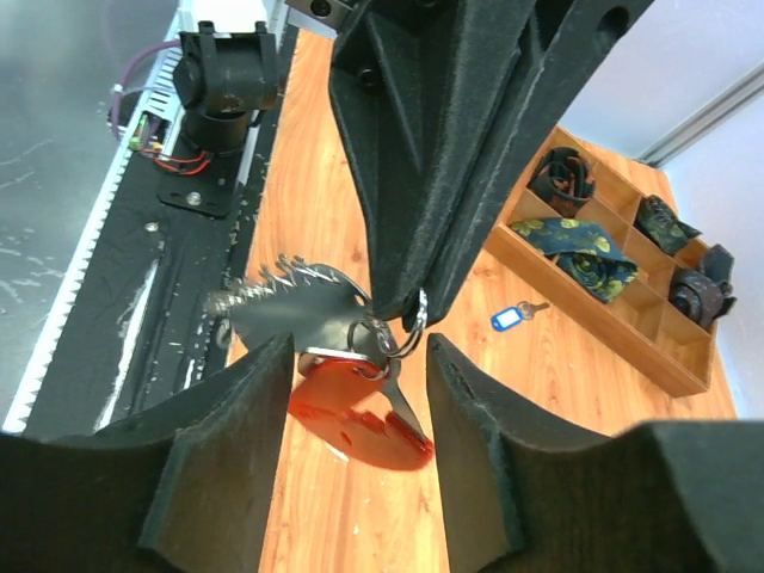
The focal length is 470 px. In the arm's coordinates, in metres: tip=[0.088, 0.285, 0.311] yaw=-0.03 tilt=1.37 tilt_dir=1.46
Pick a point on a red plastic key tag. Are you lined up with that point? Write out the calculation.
Red plastic key tag: at (338, 382)
Where the gripper would land, going straight down: (358, 344)
Gap right in the image ≈ -0.010 m
Gap up in the image ≈ -0.016 m
Image right, in the arm's axes = (cos(yaw), sin(yaw)) = (cos(-0.03), sin(-0.03)) = (1.000, -0.030)
Image up, in the arm's axes = (-sin(yaw), cos(yaw)) = (0.030, 1.000)
Move = gap right × image right + gap up × image up = -0.010 × (1.000, -0.030) + (-0.016) × (0.030, 1.000) = (-0.010, -0.016) m
New position = tip + move = (0.088, 0.285) + (-0.010, -0.016) = (0.078, 0.269) m
Distance to move = √((-0.010)² + (-0.016)²) = 0.019 m
Lined up (within 0.02 m)? 0.019 < 0.02, so yes
